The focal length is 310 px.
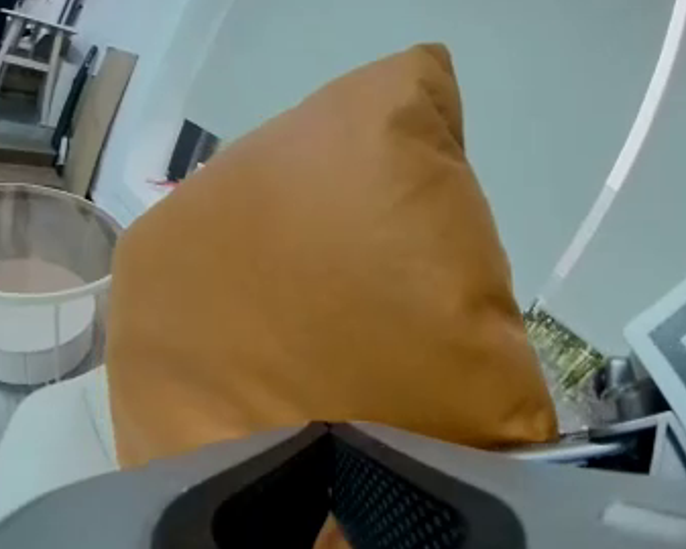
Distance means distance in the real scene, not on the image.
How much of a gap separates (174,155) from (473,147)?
150.5 centimetres

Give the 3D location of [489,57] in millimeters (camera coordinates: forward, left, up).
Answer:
(756, -438, 638)

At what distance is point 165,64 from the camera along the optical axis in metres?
1.187

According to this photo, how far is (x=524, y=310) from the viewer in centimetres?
78.3

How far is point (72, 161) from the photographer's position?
1596 mm

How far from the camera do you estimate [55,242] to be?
839 millimetres

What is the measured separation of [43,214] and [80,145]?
3.967ft

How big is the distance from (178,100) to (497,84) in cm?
145.9

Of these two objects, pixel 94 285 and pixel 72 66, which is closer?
pixel 94 285

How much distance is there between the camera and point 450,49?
80.3cm

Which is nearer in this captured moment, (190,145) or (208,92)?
(208,92)

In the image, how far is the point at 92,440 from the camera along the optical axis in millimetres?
481

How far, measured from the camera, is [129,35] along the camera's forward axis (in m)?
1.319

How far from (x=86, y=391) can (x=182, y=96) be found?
146.5 cm

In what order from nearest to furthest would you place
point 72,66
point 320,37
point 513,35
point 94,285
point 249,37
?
point 94,285 < point 513,35 < point 320,37 < point 249,37 < point 72,66

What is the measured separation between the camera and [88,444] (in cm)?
46.9

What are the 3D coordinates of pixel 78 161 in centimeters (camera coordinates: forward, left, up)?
(155.5, 172.1, 74.8)

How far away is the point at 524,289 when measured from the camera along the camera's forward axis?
78.0 cm

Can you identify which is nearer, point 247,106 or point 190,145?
point 247,106

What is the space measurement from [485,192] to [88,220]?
1280mm

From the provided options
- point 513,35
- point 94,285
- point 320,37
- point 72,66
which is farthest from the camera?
point 72,66

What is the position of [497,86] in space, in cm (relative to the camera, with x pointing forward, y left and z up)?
(75.8, -44.8, 54.0)

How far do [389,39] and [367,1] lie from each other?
0.706ft
